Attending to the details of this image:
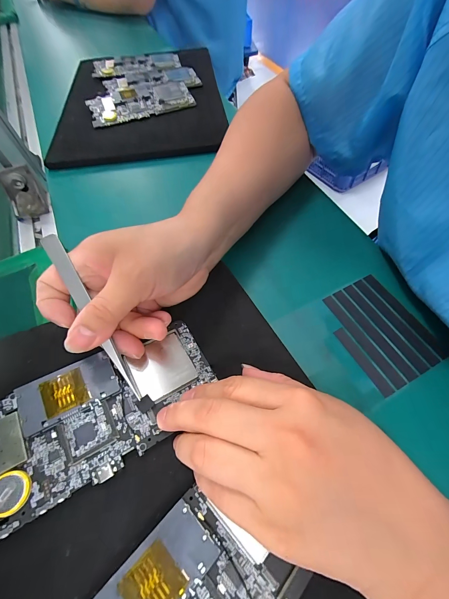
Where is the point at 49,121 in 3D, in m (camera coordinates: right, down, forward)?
(-0.585, -0.596, 0.887)

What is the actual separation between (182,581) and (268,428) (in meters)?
0.089

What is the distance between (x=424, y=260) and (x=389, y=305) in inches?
1.84

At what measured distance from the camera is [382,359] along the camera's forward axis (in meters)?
0.216

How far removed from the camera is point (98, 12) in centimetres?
74.1

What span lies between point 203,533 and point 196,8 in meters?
1.139

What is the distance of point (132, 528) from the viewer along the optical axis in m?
0.147

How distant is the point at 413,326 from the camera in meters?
0.227

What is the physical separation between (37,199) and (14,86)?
39.5cm

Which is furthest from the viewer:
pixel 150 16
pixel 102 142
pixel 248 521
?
pixel 150 16

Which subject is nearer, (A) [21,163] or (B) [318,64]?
(B) [318,64]

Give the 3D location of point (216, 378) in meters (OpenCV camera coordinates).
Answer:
(-0.006, 0.059, 0.197)

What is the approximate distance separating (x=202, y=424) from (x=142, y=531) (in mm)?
72

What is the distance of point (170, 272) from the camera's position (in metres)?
0.176

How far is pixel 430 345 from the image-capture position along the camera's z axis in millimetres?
218

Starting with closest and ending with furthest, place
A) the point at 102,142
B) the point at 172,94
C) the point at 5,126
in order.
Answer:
the point at 5,126
the point at 102,142
the point at 172,94

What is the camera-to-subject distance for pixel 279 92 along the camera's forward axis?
27.3 centimetres

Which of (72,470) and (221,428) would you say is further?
(72,470)

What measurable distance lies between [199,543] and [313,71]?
363 millimetres

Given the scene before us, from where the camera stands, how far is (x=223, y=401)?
0.142 metres

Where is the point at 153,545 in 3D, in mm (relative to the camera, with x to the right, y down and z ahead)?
(-37, 128, 138)

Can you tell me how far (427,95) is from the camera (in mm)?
176

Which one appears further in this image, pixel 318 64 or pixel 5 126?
pixel 5 126
